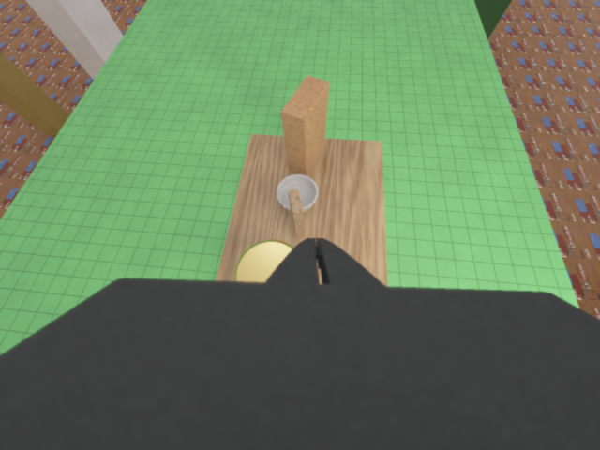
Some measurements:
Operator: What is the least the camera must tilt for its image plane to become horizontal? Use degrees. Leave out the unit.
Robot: 24
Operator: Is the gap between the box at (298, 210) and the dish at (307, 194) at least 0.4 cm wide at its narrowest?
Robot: yes
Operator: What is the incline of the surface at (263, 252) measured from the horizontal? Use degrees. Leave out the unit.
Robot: 0
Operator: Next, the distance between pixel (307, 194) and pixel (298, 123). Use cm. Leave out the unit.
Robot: 11.7
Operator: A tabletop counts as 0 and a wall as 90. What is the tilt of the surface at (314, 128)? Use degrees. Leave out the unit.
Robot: 90
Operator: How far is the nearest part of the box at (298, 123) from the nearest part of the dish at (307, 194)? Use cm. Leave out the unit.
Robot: 1.1
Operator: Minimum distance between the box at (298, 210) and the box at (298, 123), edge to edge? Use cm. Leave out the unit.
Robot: 8.1
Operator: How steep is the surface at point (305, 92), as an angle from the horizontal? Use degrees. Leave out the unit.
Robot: 0
